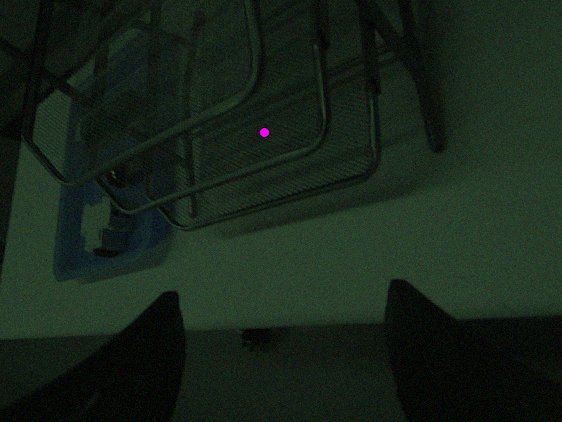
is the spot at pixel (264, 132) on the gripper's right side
nope
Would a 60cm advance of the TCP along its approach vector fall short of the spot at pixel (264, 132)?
nope
